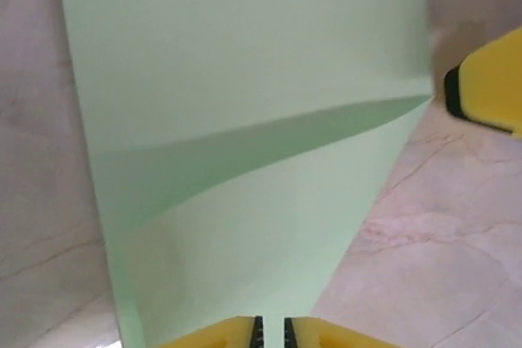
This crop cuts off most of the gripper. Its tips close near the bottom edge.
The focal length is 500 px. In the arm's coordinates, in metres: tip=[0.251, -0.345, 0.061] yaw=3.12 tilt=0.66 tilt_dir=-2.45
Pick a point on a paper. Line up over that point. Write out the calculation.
Paper: at (239, 38)
Spot straight below the gripper: (188, 283)
Offset right in the picture: about 0.014 m
Offset up in the picture: about 0.064 m
Picture right, in the arm's axes = (cos(yaw), sin(yaw)) = (cos(3.12), sin(3.12)) = (-1.000, 0.022)
Picture up, in the arm's axes = (-sin(yaw), cos(yaw)) = (-0.022, -1.000)
Move = offset right * picture right + offset up * picture up = 0.014 * (-1.000, 0.022) + 0.064 * (-0.022, -1.000) = (-0.015, -0.064) m
New position = tip + move = (0.251, -0.345) + (-0.015, -0.064) = (0.236, -0.409) m
Distance to move = sqrt((-0.015)^2 + (-0.064)^2) = 0.066 m
Lined up to begin with (within 0.02 m)? 0.066 >= 0.02, so no
